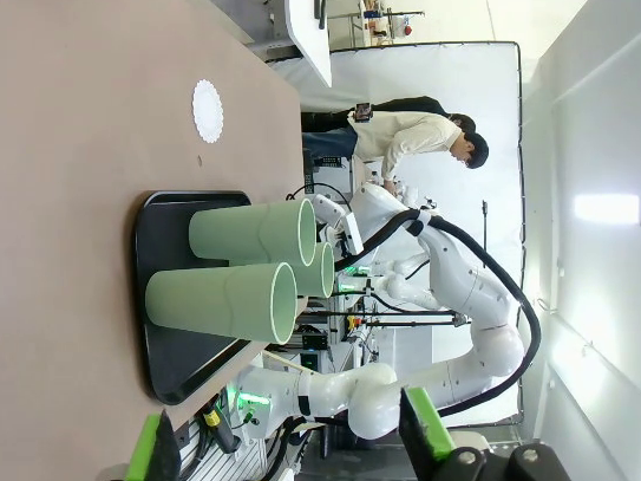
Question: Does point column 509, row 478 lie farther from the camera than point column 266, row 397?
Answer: no

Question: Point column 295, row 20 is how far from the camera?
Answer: 46.7 in

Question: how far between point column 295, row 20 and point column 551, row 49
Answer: 149.5 in

